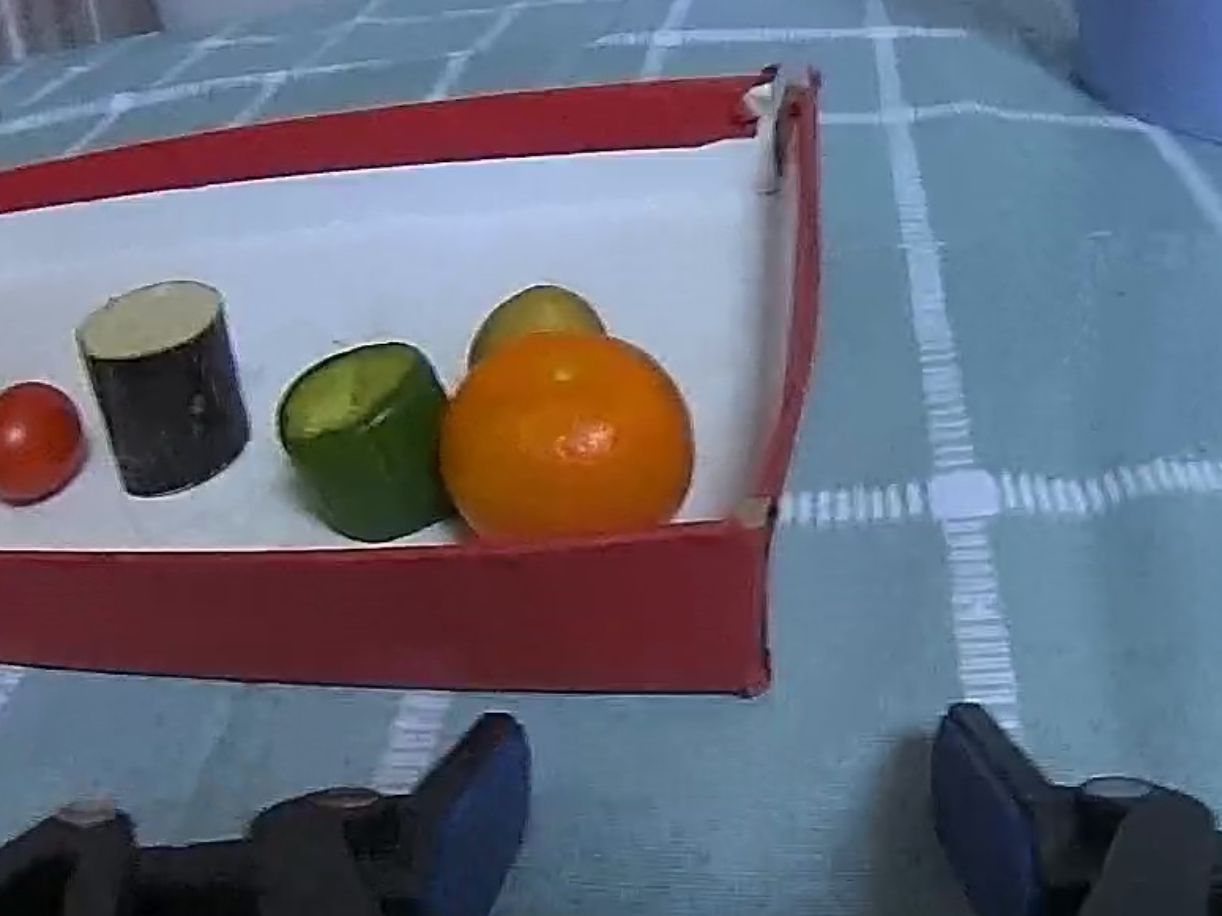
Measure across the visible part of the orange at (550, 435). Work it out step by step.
Actual size ≈ 4.3 cm
Opposite edges: (440, 435), (691, 435)
Size in the image = 691 − 440 = 251 px
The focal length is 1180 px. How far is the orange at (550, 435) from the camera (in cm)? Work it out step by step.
Depth = focal length × actual size / size in the image = 1180 × 4.3 / 251 = 20.2 cm
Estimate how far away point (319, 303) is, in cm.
29.8
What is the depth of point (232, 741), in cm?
17.9
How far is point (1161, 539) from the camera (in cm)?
20.2
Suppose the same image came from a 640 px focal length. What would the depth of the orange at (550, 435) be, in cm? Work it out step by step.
Depth = focal length × actual size / size in the image = 640 × 4.3 / 251 = 11.0 cm
